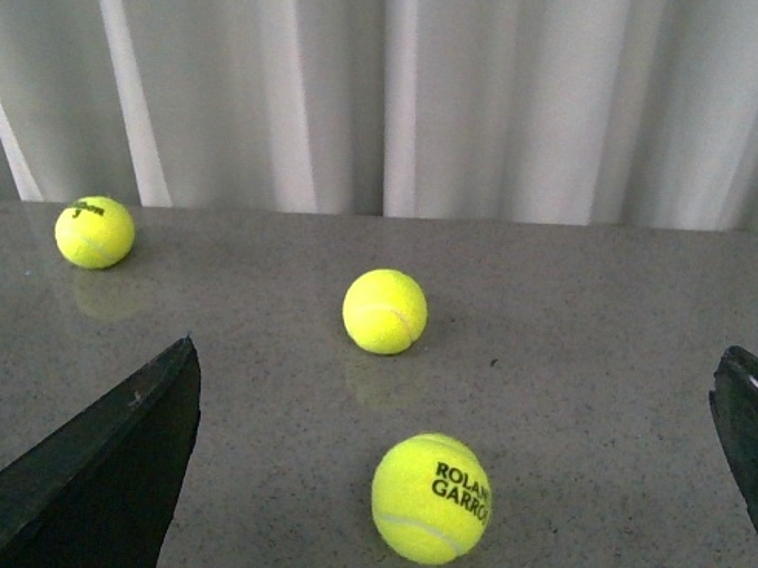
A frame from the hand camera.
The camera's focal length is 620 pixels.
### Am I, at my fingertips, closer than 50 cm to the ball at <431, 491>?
Yep

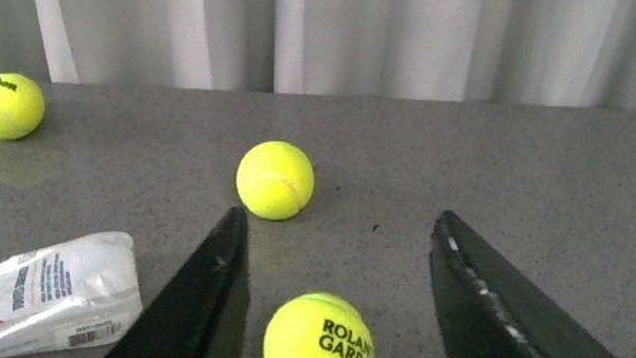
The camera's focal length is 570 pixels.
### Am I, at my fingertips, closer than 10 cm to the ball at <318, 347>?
Nope

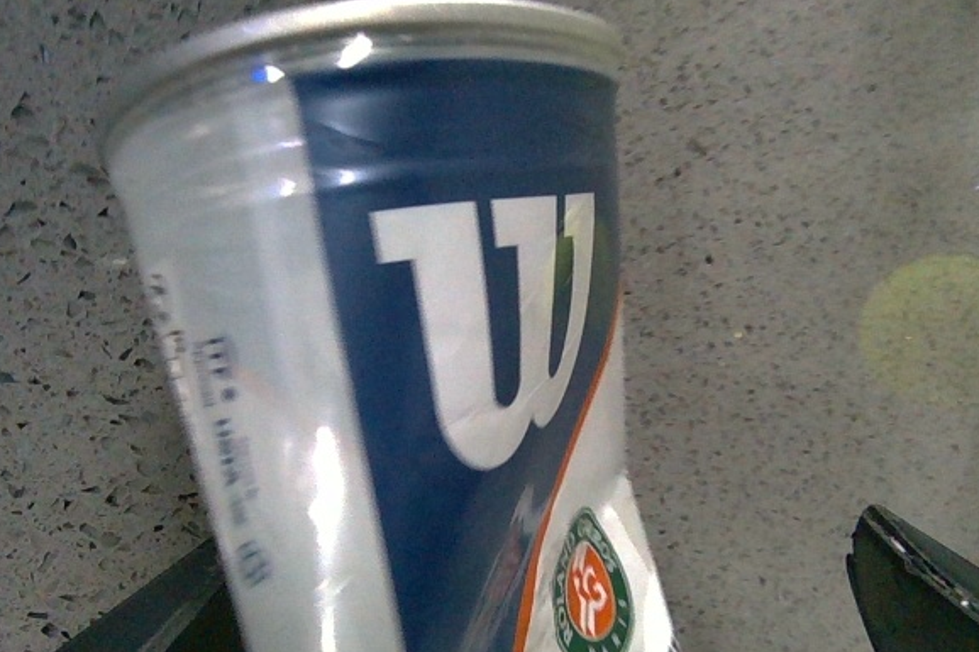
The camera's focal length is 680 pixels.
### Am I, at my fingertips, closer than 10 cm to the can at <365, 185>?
Yep

